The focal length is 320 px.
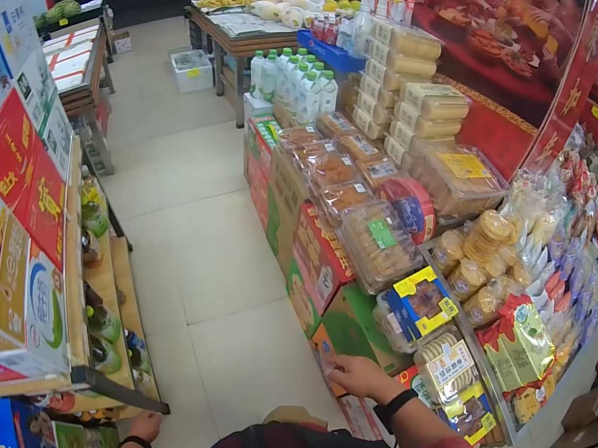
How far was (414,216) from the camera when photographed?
933mm

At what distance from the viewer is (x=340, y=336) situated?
103.7 cm

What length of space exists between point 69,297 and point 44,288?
9.9 centimetres

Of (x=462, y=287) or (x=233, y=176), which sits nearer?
(x=462, y=287)

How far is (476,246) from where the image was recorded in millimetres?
757

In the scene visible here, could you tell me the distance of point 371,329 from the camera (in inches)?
35.99

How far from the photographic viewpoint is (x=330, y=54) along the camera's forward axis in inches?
49.37

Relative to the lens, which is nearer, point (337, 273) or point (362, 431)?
point (337, 273)

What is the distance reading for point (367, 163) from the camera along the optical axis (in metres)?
1.116

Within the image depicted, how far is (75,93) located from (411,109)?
1.655 m

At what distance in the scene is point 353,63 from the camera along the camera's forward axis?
121.4 centimetres

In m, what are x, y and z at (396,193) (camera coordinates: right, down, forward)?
(0.339, -0.101, 1.061)

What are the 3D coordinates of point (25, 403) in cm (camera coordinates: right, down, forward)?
(-67.9, 49.7, 49.3)

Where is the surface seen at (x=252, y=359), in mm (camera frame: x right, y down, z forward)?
(-196, 630, 1370)

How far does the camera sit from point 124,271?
134.4 centimetres

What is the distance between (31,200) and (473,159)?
130.1 cm

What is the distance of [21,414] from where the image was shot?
0.457m

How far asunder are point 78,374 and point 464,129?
1.408 meters

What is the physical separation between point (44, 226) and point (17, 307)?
27.6cm

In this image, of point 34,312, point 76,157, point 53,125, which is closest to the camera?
point 34,312

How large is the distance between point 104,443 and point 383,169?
1.489 meters

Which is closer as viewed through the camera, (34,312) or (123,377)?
(34,312)

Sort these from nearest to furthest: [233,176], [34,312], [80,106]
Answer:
[34,312] → [80,106] → [233,176]
